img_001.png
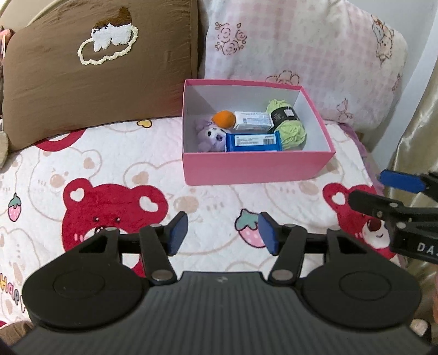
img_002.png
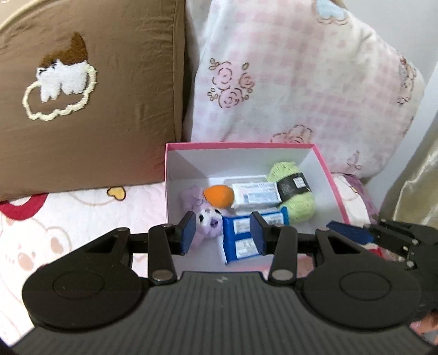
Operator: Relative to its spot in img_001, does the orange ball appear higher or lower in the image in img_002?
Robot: Lower
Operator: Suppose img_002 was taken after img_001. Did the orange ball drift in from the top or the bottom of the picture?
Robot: The top
